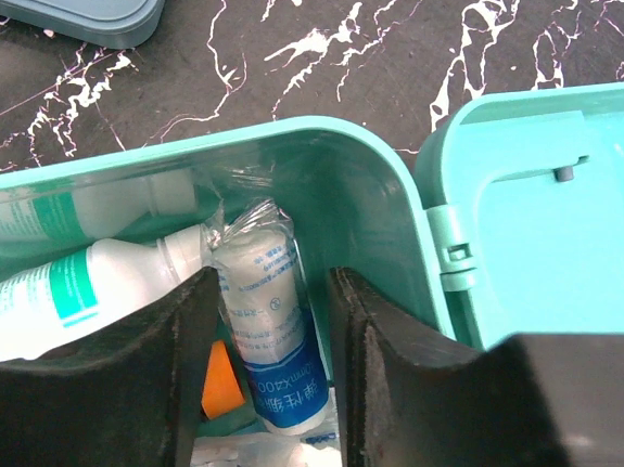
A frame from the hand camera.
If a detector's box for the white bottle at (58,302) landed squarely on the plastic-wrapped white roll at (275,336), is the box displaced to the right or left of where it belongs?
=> Right.
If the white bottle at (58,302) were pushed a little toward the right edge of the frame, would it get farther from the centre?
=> No.
